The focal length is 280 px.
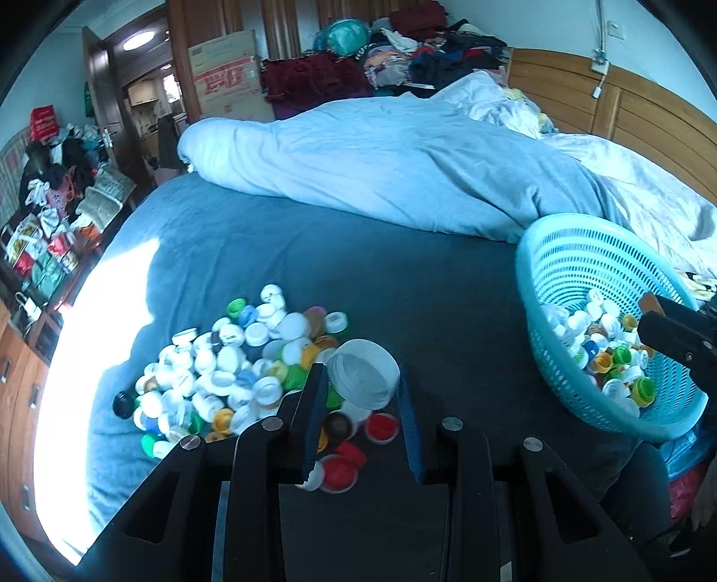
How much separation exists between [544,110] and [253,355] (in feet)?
5.063

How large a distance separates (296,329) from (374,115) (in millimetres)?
974

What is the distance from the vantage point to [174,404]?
10.35 inches

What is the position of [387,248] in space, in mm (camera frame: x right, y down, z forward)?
(51, -98, 478)

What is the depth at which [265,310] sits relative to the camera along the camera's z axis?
36.8 cm

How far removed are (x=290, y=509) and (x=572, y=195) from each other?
2.210 feet

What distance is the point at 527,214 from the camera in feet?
1.305

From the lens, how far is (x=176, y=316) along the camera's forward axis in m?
0.394

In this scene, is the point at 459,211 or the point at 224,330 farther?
the point at 459,211

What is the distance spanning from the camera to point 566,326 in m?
0.298

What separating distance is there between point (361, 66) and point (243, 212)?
1372 mm

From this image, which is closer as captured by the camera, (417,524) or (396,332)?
(417,524)

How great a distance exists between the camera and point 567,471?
0.160ft

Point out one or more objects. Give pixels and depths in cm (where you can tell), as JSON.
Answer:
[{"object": "rolled pale-blue duvet", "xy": [381, 170], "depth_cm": 58.8}, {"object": "wooden headboard", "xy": [628, 117]}, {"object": "basket", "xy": [583, 251], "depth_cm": 33.6}, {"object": "blue bed sheet", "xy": [403, 296], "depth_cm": 39.6}, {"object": "large white lid", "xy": [363, 379], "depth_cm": 11.3}]

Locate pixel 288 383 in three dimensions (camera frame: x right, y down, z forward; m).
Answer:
(-0.076, 0.085, 0.280)

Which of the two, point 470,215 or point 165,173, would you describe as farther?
point 165,173

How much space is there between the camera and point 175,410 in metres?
0.255

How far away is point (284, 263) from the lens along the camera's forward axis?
0.464 m
